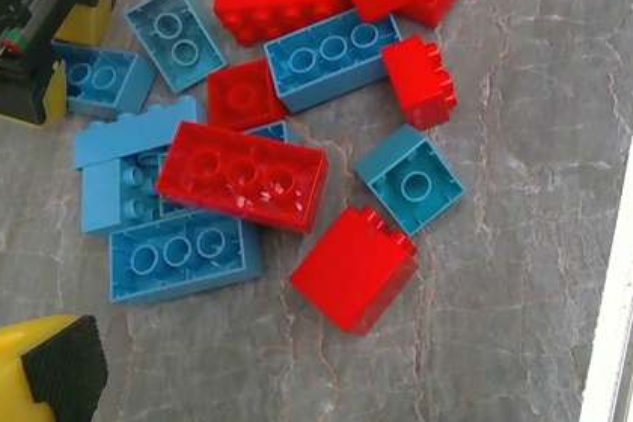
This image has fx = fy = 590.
> To pick up the light blue lego at pixel (326, 59), how wide is it across? In cm, please. Number only.
3.6
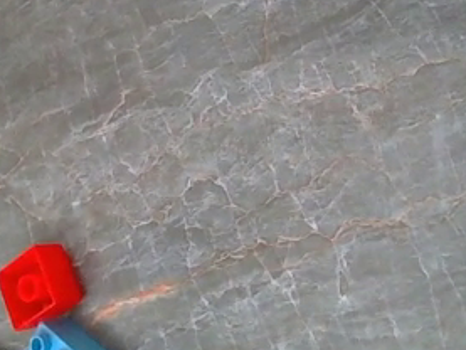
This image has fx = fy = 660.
> To pick up the red lego at pixel (39, 283), how wide is it across? In cm, please. Number only.
3.7
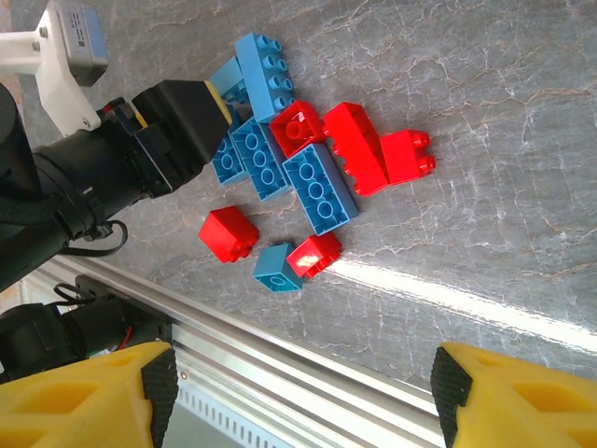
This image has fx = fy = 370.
> To pick up the on-edge light blue lego at pixel (322, 191), how wide is it across? In cm, please. Number only.
3.7
